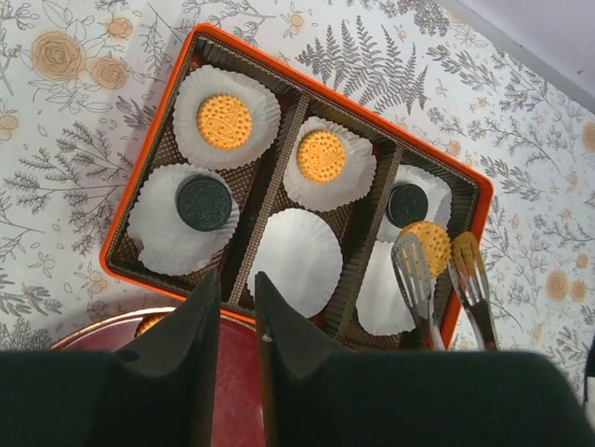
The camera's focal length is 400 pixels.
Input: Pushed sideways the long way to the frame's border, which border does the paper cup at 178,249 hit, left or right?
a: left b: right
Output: b
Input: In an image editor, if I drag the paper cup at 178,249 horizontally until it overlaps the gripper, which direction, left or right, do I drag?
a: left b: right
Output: b
